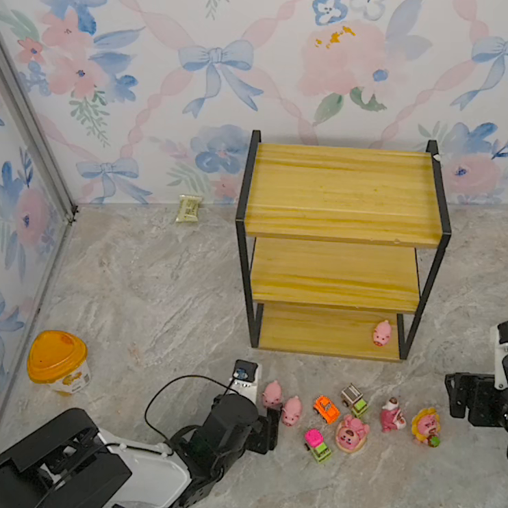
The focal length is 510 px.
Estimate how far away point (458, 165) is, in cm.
117.0
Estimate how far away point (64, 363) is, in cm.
85.2
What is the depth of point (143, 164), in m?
1.169
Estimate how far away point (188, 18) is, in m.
0.918
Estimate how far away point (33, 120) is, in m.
1.052
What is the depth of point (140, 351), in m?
0.986
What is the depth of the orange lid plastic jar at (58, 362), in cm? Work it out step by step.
Actual size ≈ 11.0 cm
Edges: (58, 330), (58, 394)
Apparent size = 394 - 330 = 64 px
Depth = focal length × actual size / apparent size = 510 × 11.0 / 64 = 87.7 cm
